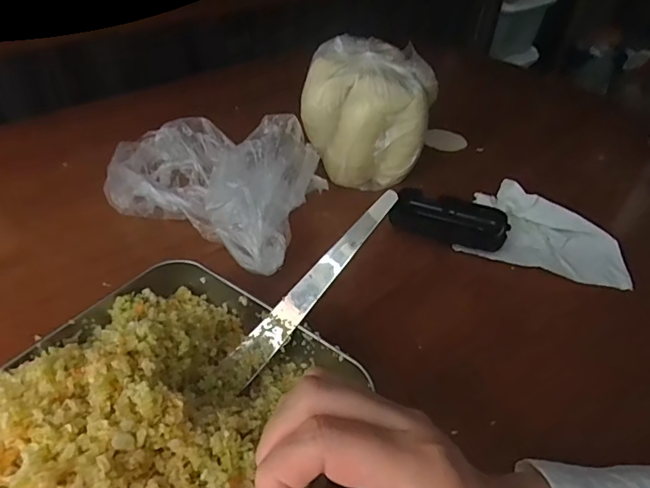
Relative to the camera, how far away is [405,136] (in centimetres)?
50.4

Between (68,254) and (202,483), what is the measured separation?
301 millimetres

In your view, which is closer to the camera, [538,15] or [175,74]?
[175,74]

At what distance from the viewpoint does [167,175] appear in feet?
1.654

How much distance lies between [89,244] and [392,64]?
14.08 inches

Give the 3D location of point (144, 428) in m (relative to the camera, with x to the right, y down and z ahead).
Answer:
(-0.092, 0.095, 0.252)

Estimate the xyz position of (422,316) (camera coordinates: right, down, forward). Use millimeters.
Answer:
(79, 59, 398)

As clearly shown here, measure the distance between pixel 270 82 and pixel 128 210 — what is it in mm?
493

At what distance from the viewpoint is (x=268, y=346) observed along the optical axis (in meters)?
0.336

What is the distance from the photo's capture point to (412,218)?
494 mm

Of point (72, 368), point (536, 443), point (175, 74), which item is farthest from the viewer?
point (175, 74)

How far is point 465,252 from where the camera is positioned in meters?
0.465

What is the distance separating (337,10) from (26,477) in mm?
904

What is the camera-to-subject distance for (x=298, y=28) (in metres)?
0.930

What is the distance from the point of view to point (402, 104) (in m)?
0.489

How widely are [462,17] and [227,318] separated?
4.232 ft

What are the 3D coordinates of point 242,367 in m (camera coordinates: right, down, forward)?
(-0.056, 0.085, 0.338)

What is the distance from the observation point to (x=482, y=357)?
0.377 metres

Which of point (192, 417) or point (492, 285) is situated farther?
point (492, 285)

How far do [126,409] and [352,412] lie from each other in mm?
129

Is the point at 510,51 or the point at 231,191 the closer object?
the point at 231,191

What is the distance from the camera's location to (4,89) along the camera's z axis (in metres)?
0.707

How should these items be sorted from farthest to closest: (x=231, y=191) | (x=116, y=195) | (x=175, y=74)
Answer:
1. (x=175, y=74)
2. (x=116, y=195)
3. (x=231, y=191)
